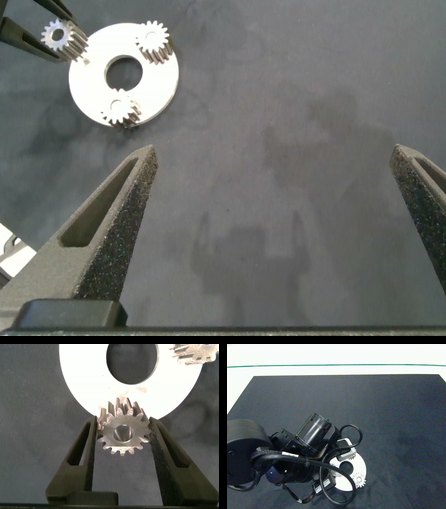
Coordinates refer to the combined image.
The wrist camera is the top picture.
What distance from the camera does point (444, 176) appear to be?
3.66 inches

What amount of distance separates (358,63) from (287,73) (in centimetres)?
9.2

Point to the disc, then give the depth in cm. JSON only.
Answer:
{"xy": [93, 93], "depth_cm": 38.8}

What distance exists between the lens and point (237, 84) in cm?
38.3

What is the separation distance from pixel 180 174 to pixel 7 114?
23.7 centimetres

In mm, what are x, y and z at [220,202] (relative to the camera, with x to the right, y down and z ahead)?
(-2, 40, 361)

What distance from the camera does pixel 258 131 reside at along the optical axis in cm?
37.0

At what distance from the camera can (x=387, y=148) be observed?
1.159ft

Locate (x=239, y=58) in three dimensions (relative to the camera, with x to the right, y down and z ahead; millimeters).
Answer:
(23, -141, 388)

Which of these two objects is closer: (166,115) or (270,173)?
(270,173)

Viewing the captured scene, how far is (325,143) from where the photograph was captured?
1.184 ft

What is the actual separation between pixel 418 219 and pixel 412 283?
29.5 centimetres

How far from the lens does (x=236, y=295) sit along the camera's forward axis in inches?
13.45

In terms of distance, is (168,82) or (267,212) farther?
(168,82)

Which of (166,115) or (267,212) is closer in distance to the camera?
(267,212)

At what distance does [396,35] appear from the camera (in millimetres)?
376

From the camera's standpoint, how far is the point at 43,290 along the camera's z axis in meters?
0.069

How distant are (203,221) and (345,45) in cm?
28.7
